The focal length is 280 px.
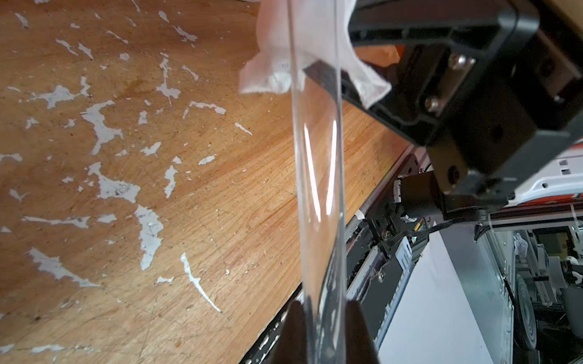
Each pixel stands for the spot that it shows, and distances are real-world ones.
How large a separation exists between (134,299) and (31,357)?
46mm

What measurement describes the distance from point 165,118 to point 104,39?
0.062 metres

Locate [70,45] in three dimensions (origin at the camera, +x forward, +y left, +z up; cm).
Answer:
(20.0, 14.1, 8.4)

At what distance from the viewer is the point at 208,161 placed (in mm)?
248

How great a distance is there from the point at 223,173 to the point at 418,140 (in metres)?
0.171

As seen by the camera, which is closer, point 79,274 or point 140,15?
point 79,274

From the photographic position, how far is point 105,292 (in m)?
0.193

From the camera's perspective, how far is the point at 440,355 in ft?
1.430

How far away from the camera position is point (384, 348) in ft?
1.152

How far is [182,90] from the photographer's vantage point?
9.56 inches

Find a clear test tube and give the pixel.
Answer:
(315, 155)

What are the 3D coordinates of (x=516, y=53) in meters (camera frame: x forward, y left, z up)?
(0.096, -0.088, 0.047)

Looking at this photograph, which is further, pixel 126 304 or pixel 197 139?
pixel 197 139

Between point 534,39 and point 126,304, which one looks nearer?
point 534,39

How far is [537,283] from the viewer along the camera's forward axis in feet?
3.423

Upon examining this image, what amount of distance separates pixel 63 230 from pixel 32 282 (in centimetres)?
2.6

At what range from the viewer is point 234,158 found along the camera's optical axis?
0.863ft

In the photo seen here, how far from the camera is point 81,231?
18.9 cm
